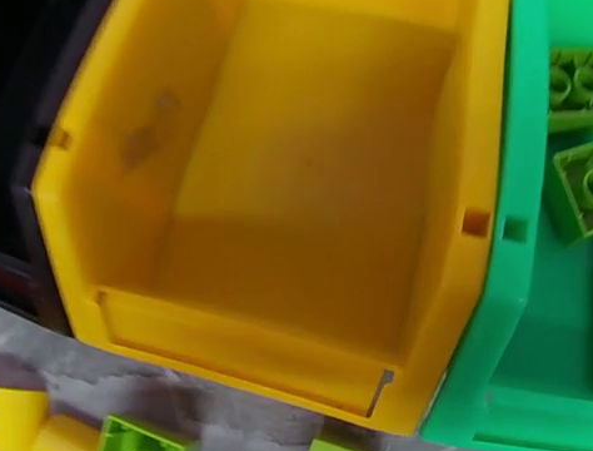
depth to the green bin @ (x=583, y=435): 13.6 centimetres.
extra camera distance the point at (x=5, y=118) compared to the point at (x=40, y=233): 9.4 centimetres.
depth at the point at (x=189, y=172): 21.3 centimetres.
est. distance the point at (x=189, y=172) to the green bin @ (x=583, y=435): 17.6 centimetres.
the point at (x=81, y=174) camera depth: 14.3 centimetres.
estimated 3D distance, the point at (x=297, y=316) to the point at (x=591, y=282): 11.7 centimetres.
